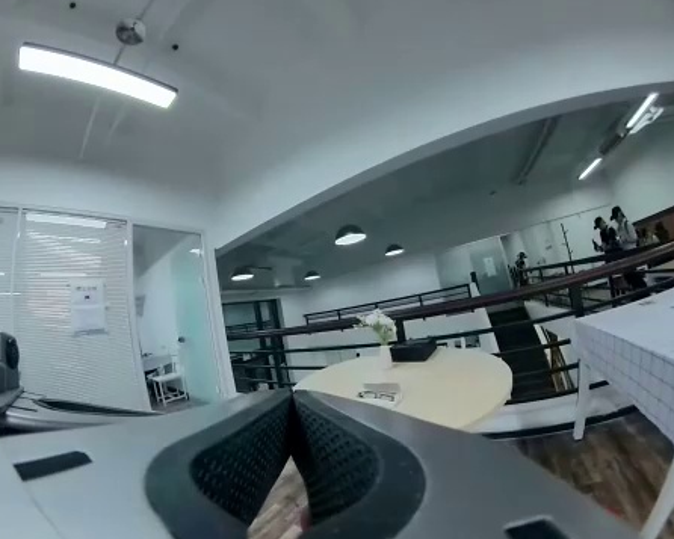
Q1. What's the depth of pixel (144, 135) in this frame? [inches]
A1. The camera is 75.0 in from pixel (144, 135).

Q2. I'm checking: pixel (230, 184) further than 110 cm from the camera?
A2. yes

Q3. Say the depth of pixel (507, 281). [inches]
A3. Roughly 235.4 in from the viewpoint.

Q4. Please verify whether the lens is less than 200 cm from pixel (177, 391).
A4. no

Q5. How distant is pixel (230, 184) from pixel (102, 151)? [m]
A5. approx 1.587 m

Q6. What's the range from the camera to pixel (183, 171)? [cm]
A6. Estimated at 241.6 cm.

